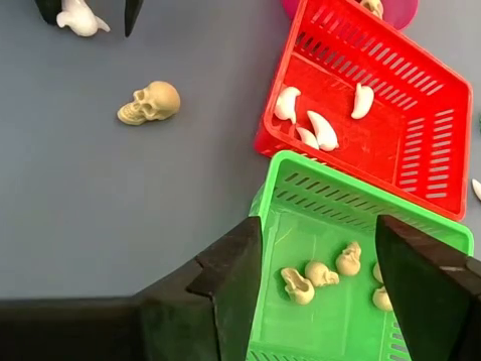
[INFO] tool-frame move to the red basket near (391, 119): right 0.077 meters, then up 0.009 meters, then forward 0.184 meters
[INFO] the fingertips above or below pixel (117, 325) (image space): above
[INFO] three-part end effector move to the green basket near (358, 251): right 0.038 meters, then down 0.069 meters, then forward 0.101 meters
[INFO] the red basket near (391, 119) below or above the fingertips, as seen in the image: above
